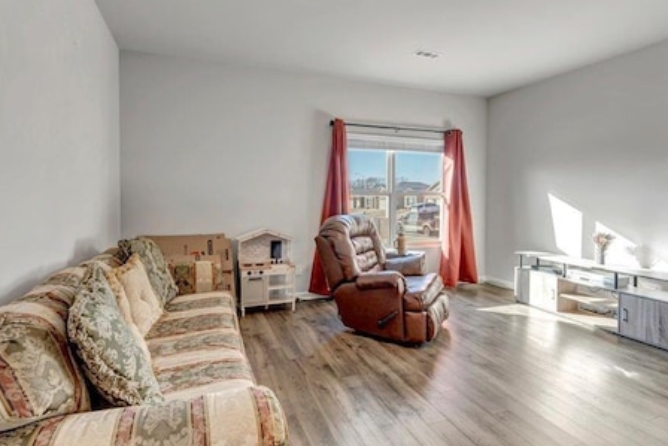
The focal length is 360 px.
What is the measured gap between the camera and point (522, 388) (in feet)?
7.84

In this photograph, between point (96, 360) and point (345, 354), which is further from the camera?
point (345, 354)

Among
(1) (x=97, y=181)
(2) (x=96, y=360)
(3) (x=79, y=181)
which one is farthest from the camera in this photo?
(1) (x=97, y=181)

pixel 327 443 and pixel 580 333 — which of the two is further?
pixel 580 333

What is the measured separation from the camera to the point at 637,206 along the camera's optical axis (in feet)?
11.5

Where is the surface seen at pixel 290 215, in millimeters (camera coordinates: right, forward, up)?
(-522, 4118, 104)

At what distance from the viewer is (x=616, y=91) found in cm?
360

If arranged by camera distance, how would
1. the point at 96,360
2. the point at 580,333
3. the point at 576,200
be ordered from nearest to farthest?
the point at 96,360 < the point at 580,333 < the point at 576,200

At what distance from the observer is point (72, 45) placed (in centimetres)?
196

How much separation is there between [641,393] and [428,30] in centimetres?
294

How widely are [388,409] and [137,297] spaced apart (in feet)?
5.04

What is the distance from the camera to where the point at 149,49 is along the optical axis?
3.29 m

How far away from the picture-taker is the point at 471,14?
2.70 metres

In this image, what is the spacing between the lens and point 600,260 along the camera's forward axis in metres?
3.70

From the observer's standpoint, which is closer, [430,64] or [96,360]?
[96,360]

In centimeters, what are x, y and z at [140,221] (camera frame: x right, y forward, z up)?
(-195, 351, 3)

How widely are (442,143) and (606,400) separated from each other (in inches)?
132

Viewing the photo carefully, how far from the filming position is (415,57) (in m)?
3.56

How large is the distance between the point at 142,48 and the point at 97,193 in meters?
1.57

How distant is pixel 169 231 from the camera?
11.9 ft

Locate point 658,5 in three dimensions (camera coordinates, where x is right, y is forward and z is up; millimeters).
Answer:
(2322, 2596, 1577)

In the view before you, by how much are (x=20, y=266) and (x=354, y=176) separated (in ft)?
11.5

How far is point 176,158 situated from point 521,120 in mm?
4204
